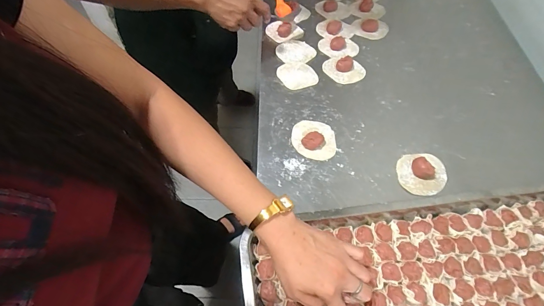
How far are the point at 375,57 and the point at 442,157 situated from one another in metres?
0.269

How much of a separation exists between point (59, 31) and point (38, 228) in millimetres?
152

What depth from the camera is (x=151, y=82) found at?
12.87 inches

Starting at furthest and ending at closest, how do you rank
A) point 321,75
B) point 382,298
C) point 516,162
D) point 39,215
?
point 321,75 > point 516,162 > point 382,298 > point 39,215

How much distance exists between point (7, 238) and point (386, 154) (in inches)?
20.78

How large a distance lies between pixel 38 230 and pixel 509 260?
1.763 ft

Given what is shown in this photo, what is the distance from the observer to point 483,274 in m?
0.418

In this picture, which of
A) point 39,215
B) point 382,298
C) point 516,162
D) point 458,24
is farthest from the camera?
point 458,24

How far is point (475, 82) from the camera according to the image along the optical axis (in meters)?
0.649

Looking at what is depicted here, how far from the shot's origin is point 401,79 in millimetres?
652

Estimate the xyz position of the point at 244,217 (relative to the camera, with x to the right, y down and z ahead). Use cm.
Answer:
(-3.2, 7.5, 35.4)

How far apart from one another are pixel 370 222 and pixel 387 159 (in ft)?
0.469

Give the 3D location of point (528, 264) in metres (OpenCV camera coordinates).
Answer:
(0.353, 0.153, 0.424)

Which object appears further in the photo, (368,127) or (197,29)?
(197,29)

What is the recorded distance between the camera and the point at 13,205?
163 mm

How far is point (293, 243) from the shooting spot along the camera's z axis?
1.149 ft

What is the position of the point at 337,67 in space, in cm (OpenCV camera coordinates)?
(14.3, -18.8, 67.3)

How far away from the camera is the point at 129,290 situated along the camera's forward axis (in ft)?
1.007

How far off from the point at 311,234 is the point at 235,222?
37.38 inches

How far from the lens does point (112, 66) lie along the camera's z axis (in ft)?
0.937

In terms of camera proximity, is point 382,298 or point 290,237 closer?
point 290,237

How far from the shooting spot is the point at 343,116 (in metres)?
0.602
